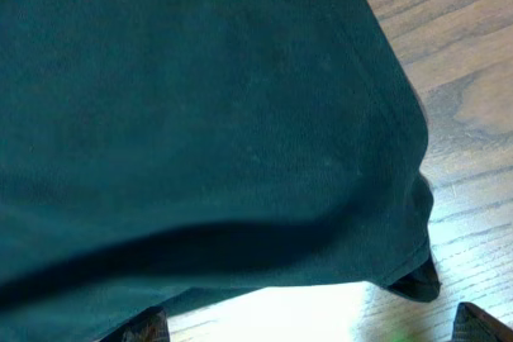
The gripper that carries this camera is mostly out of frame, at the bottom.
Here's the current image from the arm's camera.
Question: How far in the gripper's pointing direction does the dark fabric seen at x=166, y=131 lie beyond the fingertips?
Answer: About 13 cm

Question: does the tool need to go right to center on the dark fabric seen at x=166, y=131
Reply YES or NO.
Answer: NO

